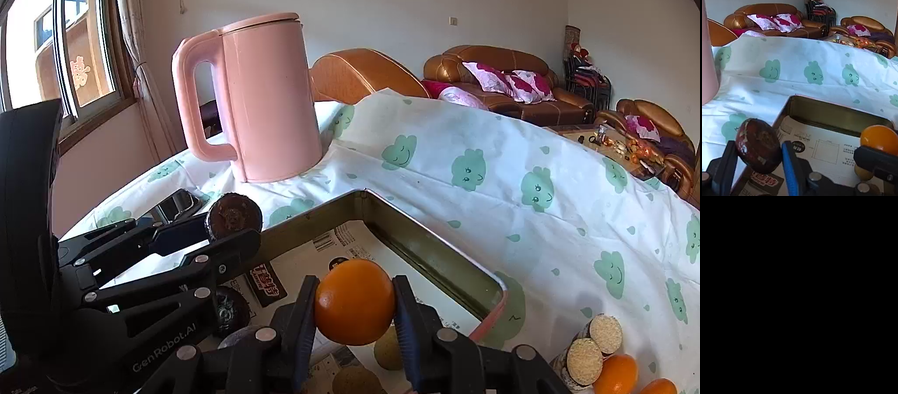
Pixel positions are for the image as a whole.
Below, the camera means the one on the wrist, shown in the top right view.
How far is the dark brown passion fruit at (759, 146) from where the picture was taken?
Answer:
0.3 feet
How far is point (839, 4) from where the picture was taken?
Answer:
12.6 feet
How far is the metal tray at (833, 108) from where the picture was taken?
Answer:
0.7 feet
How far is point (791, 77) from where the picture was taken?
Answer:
1.1 feet
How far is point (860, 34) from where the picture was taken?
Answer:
10.5 feet
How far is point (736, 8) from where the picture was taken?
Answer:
7.7 feet
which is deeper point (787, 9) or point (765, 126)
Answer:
point (787, 9)
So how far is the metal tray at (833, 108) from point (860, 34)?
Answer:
11.5 feet
